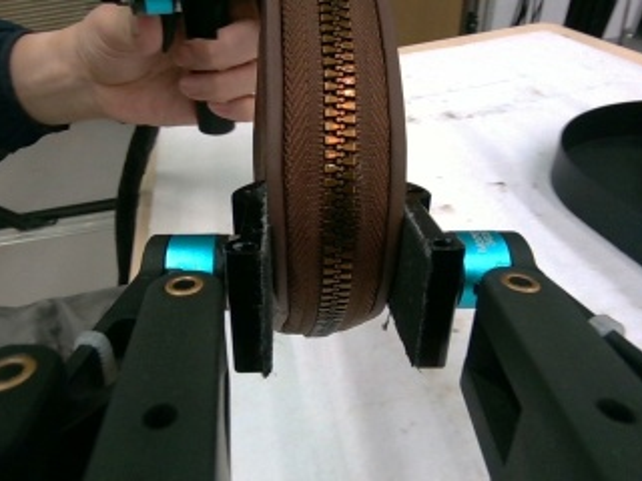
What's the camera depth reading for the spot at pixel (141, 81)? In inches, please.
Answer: approx. 10.6 inches
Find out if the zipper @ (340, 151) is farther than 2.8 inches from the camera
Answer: yes
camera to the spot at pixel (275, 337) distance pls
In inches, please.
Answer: approx. 9.2 inches
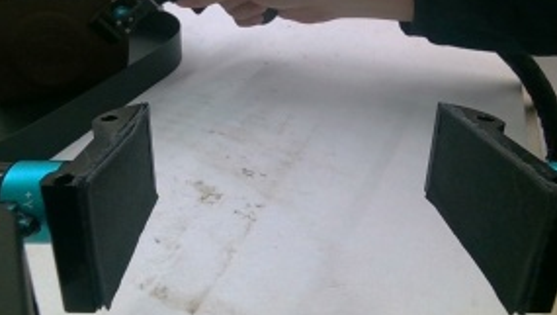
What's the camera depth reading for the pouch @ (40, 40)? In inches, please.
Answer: approx. 11.6 inches
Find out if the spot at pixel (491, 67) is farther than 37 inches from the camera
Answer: no
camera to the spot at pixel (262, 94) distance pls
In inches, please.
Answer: approx. 13.9 inches
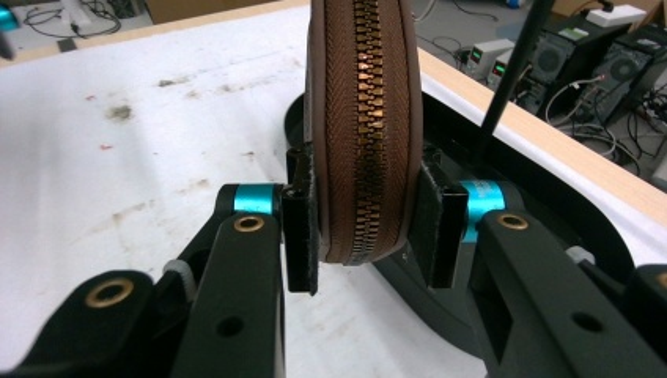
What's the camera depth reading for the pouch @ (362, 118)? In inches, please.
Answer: approx. 3.6 inches
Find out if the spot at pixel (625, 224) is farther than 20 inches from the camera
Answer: no
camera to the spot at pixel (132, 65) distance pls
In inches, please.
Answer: approx. 16.6 inches
